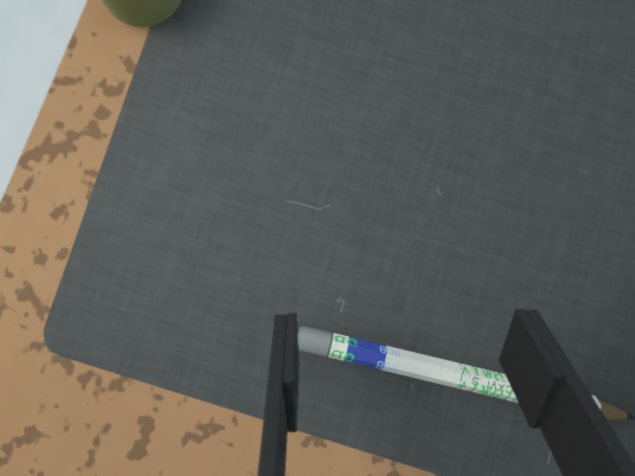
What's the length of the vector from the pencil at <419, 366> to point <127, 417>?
12.6 centimeters
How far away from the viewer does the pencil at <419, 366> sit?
17.4 centimeters
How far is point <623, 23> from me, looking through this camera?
19.6 centimeters
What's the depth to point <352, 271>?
18.6 centimeters
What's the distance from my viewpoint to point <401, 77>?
19.3 centimeters
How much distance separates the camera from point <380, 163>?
19.0 centimeters
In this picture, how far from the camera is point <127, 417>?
18.1 centimeters
